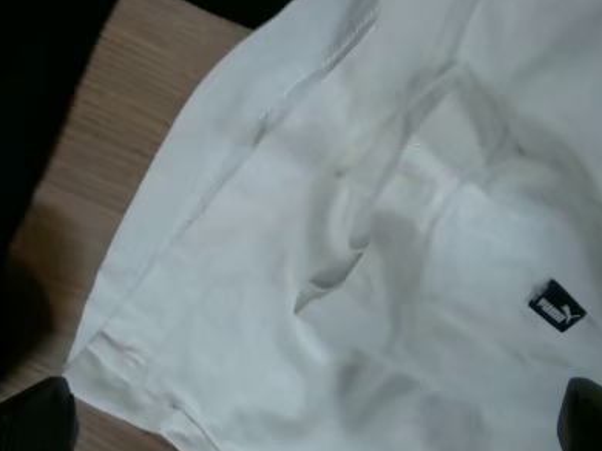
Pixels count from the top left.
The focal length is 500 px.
Query: Placing a thin print of this photo face up on a lightbox and looking down, which side would the white fabric at (487, 128) appear on: left or right?
Options: right | left
Result: right
Query: If the photo were rotated a quarter turn clockwise, would the small black tag at (553, 303) end up nearer the top or bottom?
Options: top | bottom
Result: bottom
Query: Moving the white fabric at (487, 128) away from the photo's centre by pushing: which side is the pusher on, left or right?
Options: right | left
Result: left
